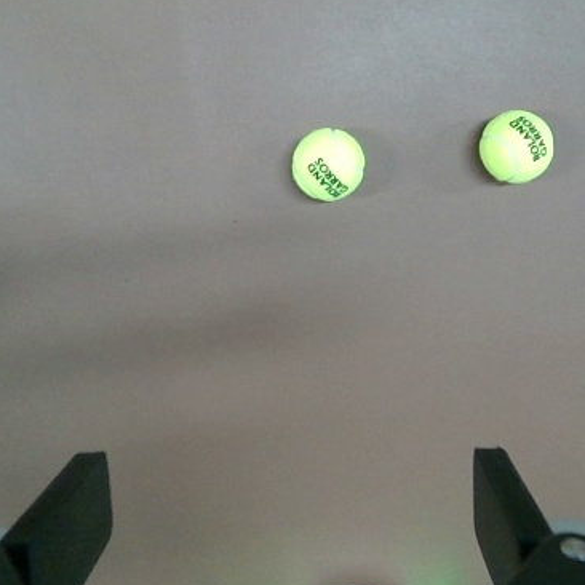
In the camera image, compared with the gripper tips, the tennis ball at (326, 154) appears higher.
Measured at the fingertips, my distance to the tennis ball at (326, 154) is 419mm.
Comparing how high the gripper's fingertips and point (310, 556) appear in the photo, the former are higher.
